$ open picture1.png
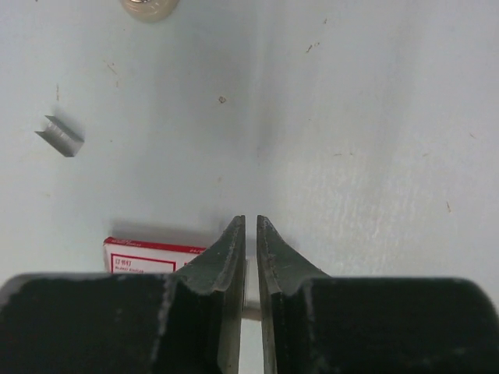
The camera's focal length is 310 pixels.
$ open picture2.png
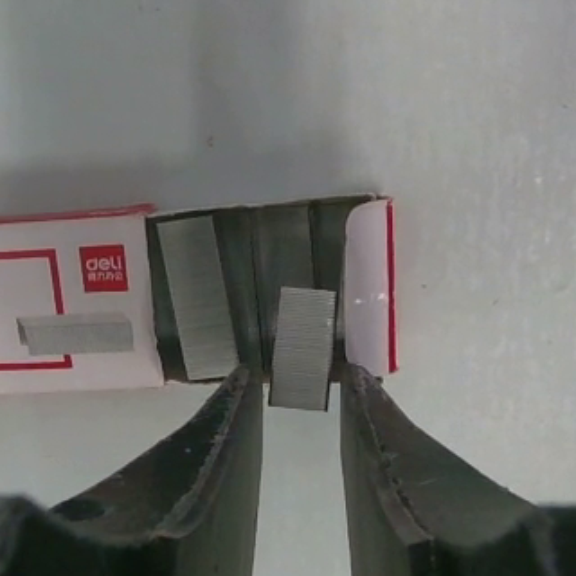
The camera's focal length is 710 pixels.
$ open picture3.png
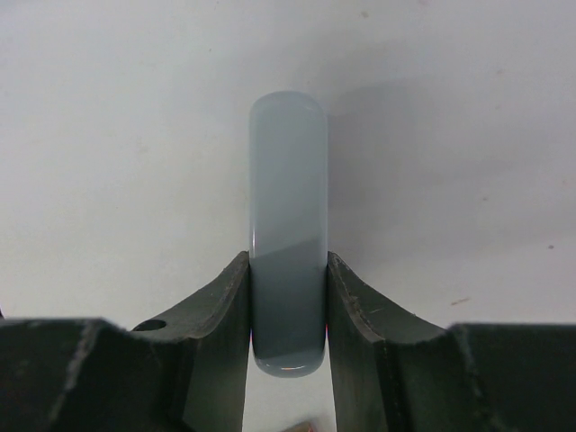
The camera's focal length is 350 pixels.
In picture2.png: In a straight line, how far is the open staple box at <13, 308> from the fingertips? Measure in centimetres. 6.6 cm
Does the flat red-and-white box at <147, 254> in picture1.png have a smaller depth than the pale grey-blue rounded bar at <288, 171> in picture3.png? no
